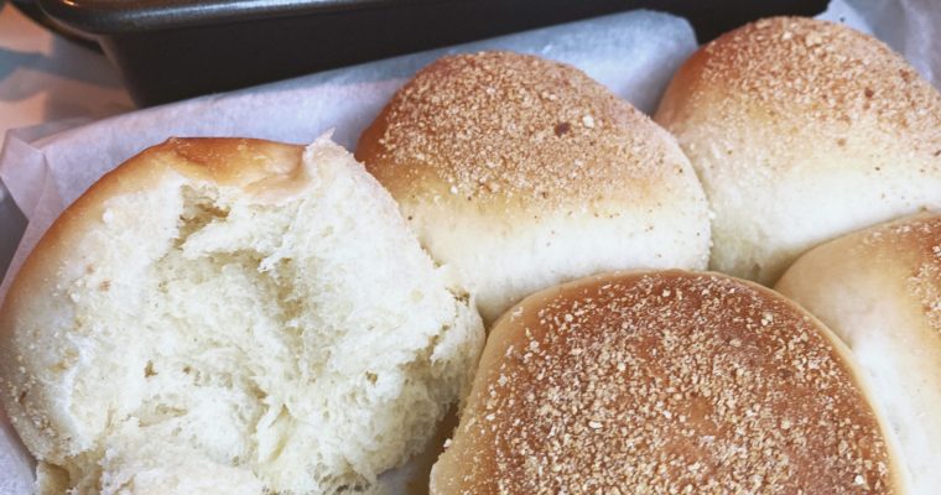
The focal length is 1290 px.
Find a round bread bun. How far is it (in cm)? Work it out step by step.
Location: (533, 176)
Edge pixels: (367, 129), (708, 230)
Size in pixels = sqrt((708 - 367)**2 + (230 - 129)**2) = 356 px
True size ~ 8.0 cm
Distance = focal length * true size / size in pixels = 1290 * 8.0 / 356 = 29.0 cm
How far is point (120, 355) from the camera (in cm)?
25.1
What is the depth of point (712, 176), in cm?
30.5
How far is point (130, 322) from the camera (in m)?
0.252
